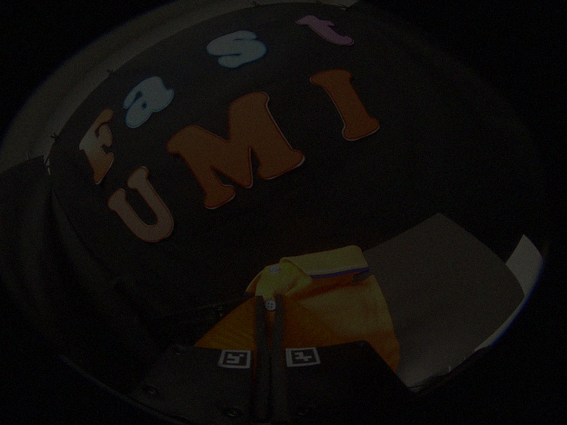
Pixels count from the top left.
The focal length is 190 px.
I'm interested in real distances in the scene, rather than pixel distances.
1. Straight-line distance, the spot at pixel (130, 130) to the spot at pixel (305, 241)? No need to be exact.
About 841 mm.
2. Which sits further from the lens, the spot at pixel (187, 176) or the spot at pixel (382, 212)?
The spot at pixel (382, 212).
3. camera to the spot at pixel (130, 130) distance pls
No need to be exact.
About 464 mm.
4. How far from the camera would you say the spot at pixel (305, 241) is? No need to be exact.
About 701 mm.
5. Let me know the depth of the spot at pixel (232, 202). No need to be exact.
About 615 mm.
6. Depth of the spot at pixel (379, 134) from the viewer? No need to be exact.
About 557 mm.
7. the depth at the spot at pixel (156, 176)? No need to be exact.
About 547 mm.
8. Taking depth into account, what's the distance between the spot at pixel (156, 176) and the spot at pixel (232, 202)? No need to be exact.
About 300 mm.
